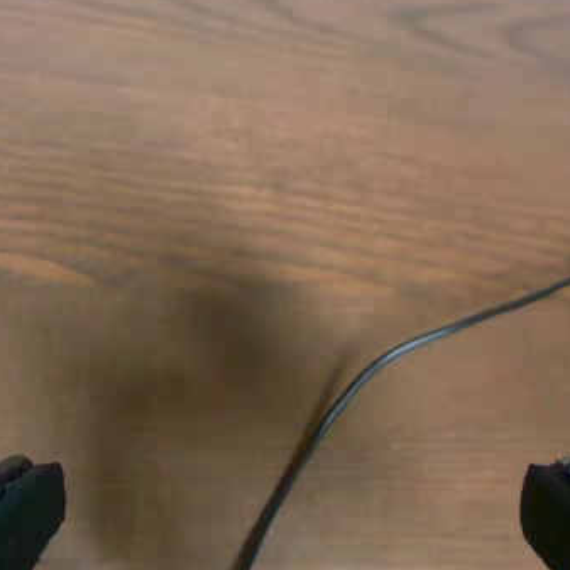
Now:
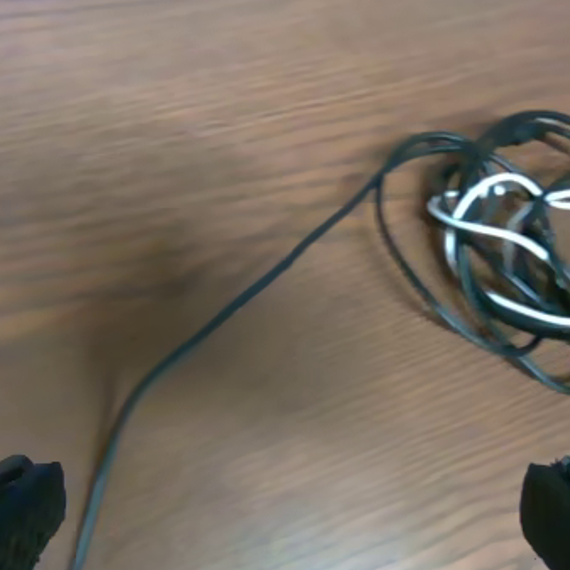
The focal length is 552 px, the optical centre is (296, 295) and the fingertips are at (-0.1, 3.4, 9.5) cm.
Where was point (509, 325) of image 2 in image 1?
out of view
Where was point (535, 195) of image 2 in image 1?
out of view
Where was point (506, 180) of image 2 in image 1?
out of view
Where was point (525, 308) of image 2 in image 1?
out of view
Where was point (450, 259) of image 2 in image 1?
out of view
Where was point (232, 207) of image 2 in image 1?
[471, 243]
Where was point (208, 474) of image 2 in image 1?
[412, 457]
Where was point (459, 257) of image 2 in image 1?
out of view
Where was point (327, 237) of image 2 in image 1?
[549, 297]
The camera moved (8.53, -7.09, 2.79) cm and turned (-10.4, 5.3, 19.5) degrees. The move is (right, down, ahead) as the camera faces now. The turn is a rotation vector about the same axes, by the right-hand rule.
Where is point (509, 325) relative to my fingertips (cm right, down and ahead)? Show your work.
In image 1: out of view, so can't triangulate
Estimated depth ≈ 27.7 cm
Right of the camera = (x - centre x) * depth / focal length = (509 - 296) * 27.7 / 552 = 10.7 cm
Down from the camera = (y - centre y) * depth / focal length = (325 - 295) * 27.7 / 552 = 1.5 cm
From the fingertips = (right, down, depth) - fingertips = (10.7, 1.5, 27.7) - (-0.1, 3.4, 9.5) = (10.8, -1.9, 18.2) cm
Is that point where the fingertips would close? no
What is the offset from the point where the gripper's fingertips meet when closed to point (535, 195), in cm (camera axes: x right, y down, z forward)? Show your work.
In image 1: out of view, so can't triangulate
Estimated depth ≈ 29.0 cm
Right of the camera = (x - centre x) * depth / focal length = (535 - 296) * 29.0 / 552 = 12.6 cm
Down from the camera = (y - centre y) * depth / focal length = (195 - 295) * 29.0 / 552 = -5.3 cm
From the fingertips = (right, down, depth) - fingertips = (12.6, -5.3, 29.0) - (-0.1, 3.4, 9.5) = (12.7, -8.7, 19.5) cm
Is that point where the fingertips would close? no
